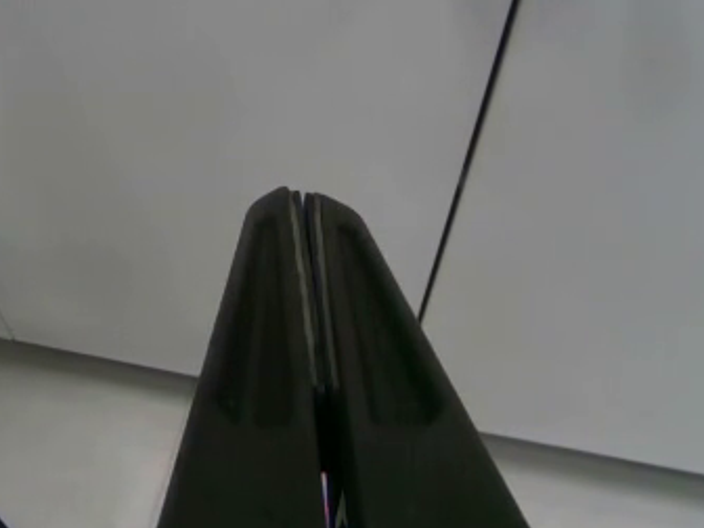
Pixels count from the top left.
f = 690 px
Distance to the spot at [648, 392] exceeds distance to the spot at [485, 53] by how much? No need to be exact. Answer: 0.24 m
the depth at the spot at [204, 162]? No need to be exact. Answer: 0.46 m
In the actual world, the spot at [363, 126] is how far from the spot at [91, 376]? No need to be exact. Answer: 0.51 m
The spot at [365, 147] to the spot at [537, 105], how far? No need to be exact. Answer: 0.10 m
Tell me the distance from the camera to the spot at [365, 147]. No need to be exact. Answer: 0.43 m
